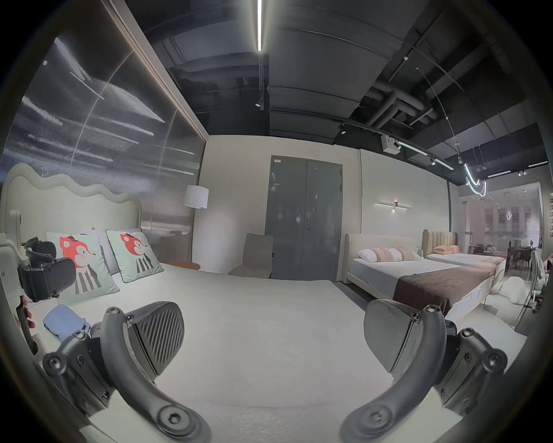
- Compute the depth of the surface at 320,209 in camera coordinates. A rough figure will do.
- 3.0 meters
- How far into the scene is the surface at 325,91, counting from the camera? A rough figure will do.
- 1.7 meters
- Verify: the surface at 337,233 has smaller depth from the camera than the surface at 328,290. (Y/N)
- N
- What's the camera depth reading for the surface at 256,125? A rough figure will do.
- 3.0 meters
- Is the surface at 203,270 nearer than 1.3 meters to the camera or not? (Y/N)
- N
